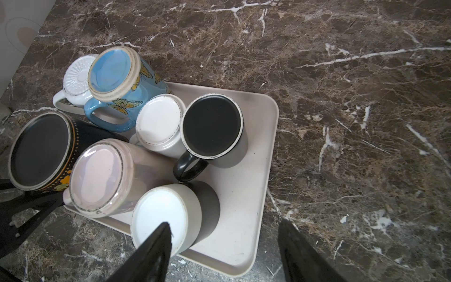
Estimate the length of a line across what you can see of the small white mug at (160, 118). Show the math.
Actual span ≈ 8.1 cm
Endpoints: (160, 95), (161, 153)
Span in the image = √((161 − 160)² + (153 − 95)²) = 58 px
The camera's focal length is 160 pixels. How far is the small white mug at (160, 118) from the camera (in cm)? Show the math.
Distance = focal length × actual span ÷ span in the image = 160 × 8.1 ÷ 58 = 22.3 cm
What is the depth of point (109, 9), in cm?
44.4
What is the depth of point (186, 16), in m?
0.381
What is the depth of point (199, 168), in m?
0.251
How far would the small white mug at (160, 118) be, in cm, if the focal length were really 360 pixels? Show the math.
Distance = focal length × actual span ÷ span in the image = 360 × 8.1 ÷ 58 = 50.3 cm
